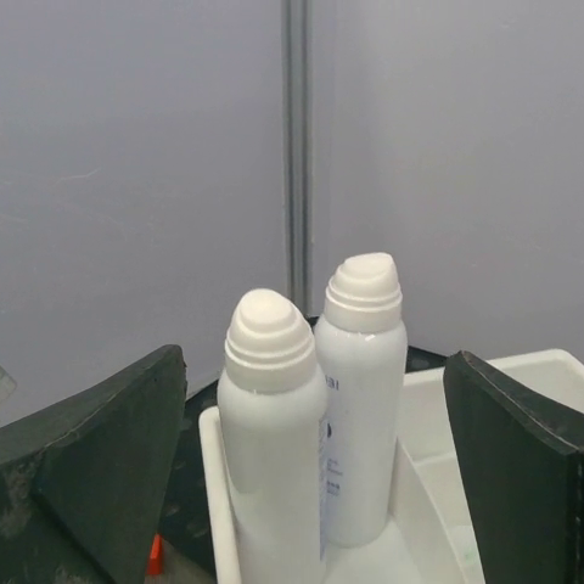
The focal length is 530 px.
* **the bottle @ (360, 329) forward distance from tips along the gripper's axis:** 49 millimetres
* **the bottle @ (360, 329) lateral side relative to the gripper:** right
